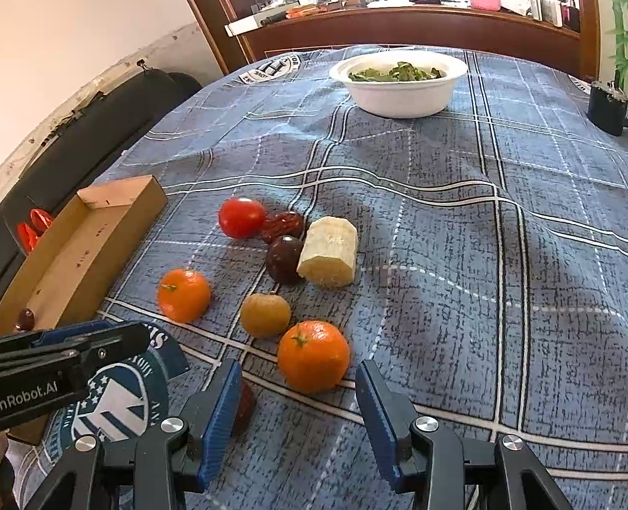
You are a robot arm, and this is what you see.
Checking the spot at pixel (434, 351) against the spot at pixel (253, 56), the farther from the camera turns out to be the spot at pixel (253, 56).
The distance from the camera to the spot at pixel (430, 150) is 23 centimeters.
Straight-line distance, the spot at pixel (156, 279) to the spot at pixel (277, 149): 17 centimeters.
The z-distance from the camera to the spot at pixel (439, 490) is 5 centimeters.
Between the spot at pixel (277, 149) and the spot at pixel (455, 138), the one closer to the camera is the spot at pixel (455, 138).
